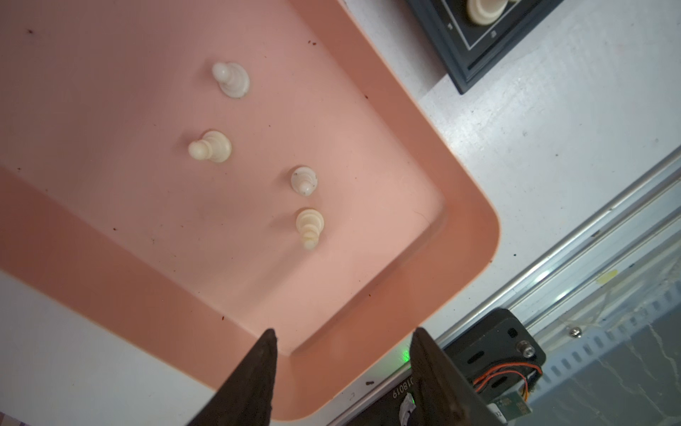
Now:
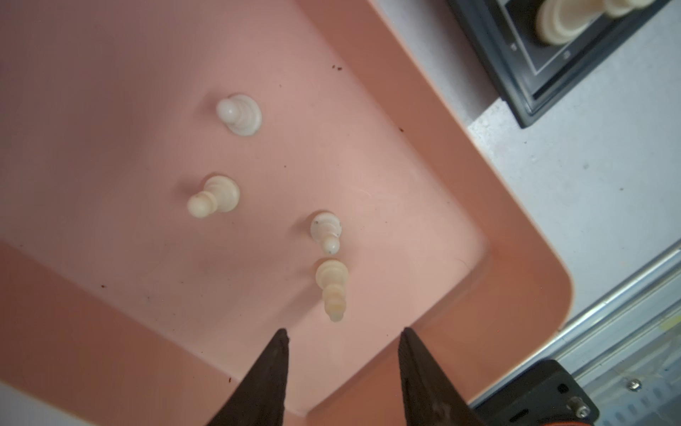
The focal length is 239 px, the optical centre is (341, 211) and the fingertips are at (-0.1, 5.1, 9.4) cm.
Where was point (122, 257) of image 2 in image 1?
[131, 202]
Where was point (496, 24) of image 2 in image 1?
[434, 6]
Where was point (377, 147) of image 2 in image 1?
[347, 111]
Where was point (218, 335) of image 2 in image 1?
[213, 276]
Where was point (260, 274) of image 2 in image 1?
[249, 221]
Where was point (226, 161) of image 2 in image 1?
[220, 119]
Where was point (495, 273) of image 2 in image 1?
[449, 226]
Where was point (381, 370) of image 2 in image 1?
[355, 315]
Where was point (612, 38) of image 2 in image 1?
[529, 20]
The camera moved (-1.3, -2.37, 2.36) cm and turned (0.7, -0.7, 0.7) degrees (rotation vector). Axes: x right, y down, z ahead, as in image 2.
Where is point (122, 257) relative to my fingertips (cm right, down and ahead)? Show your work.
Same point in image 1: (131, 202)
Lens distortion: small
With the camera's turn undone = (131, 202) rotated by (-0.7, 0.7, -0.7) degrees = (136, 208)
Shift in y = 208 - 257 = -49 px
Pixels from centre = 208 - 211 = -3 px
Depth = (focal length * move down - pixels from centre * move ahead) / shift = (239 * (-2.37) - (-3) * 2.36) / (-49) = (-566.43 - (-7.08)) / (-49) = -559.35 / (-49) = 11.4 cm
Right of the camera = (x - centre x) * depth / focal length = (122 - 341) * 11.4 / 239 = -10.4 cm
Down from the camera = (y - centre y) * depth / focal length = (257 - 211) * 11.4 / 239 = 2.2 cm
Offset = (right, down, depth) - fingertips = (-10.4, 2.2, 11.4) - (-0.1, 5.1, 9.4) = (-10.3, -2.9, 2.0) cm
Between the fingers? no
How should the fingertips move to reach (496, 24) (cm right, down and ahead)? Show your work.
Same point in image 1: (434, 6)
Lens distortion: small
With the camera's turn undone = (434, 6) rotated by (-0.7, 0.7, -0.7) degrees = (434, 9)
Shift in x = 434 - 496 = -62 px
Pixels from centre = 434 - 341 = 93 px
Depth = (focal length * move right - pixels from centre * move ahead) / shift = (239 * (-1.3) - 93 * 2.36) / (-62) = (-310.7 - 219.48) / (-62) = -530.18 / (-62) = 8.6 cm
Right of the camera: about 5.6 cm
Down from the camera: about -6.3 cm
Offset = (right, down, depth) - fingertips = (5.6, -6.3, 8.6) - (-0.1, 5.1, 9.4) = (5.7, -11.4, -0.8) cm
Between the fingers? no
